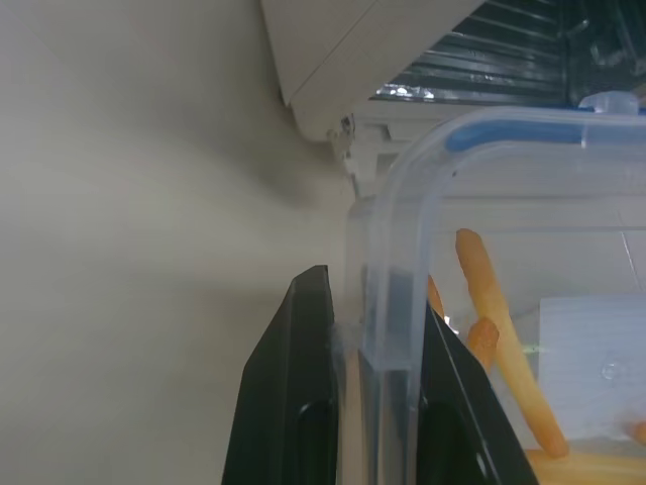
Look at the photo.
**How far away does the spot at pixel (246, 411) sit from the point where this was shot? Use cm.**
It's about 6 cm away.

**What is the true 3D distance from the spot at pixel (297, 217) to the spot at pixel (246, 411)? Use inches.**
approx 5 in

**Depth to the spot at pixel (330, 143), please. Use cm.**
I'd say 17 cm.

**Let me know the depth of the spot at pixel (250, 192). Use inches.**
6 in or so.

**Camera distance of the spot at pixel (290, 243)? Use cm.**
Its depth is about 17 cm.

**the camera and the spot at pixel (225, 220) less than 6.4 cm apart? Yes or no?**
No

